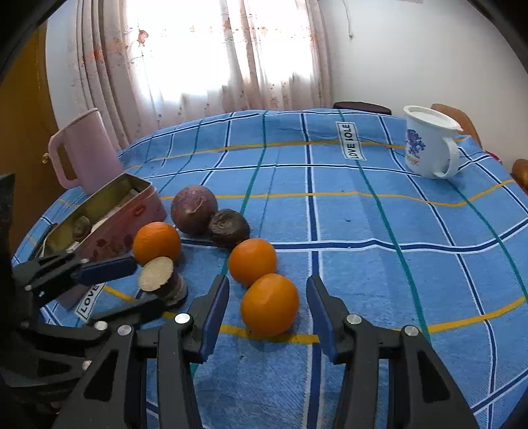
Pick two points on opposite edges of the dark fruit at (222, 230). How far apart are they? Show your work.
Physical size ≈ 3.6 cm
Edges: (210, 239), (244, 217)
Size in the image = √((244 - 210)² + (239 - 217)²) = 40 px
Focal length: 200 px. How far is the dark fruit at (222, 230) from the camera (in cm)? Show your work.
Distance = focal length × physical size / size in the image = 200 × 3.6 / 40 = 18.0 cm
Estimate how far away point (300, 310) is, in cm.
12.7
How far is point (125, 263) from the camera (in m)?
0.135
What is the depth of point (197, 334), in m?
0.069
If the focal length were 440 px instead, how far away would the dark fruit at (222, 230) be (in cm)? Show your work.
Distance = focal length × physical size / size in the image = 440 × 3.6 / 40 = 39.6 cm
